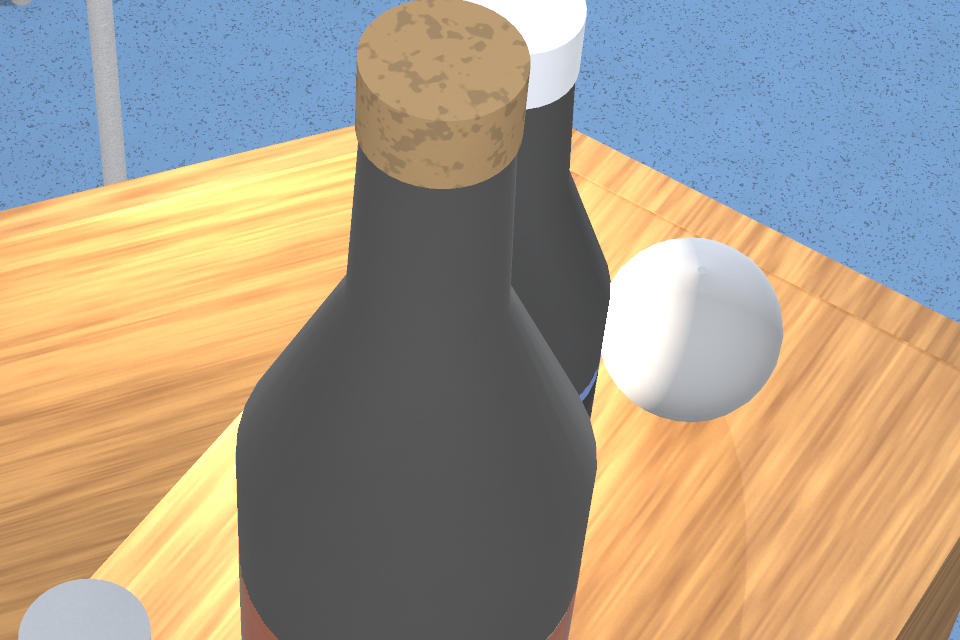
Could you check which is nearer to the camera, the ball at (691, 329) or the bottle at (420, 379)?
The bottle
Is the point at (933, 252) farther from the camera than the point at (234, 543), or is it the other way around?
The point at (933, 252)
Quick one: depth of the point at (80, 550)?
91.4 centimeters
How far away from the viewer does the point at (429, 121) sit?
39.5 centimeters
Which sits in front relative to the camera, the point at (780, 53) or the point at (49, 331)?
The point at (49, 331)
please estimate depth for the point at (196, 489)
70.8 centimeters
